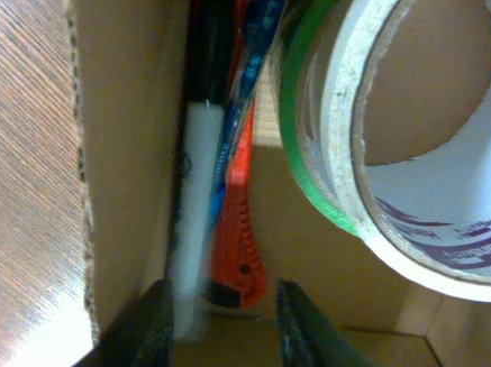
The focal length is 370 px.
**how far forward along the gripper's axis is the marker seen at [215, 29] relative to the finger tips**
5.6 cm

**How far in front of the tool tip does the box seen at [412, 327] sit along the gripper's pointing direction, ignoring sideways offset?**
6.6 cm

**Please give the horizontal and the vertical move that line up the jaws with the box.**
right: 9.8 cm, then down: 8.5 cm

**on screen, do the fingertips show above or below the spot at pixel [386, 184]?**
below

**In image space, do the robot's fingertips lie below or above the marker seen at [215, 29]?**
below

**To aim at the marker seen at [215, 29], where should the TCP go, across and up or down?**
left: 0.4 cm, then up: 6.1 cm

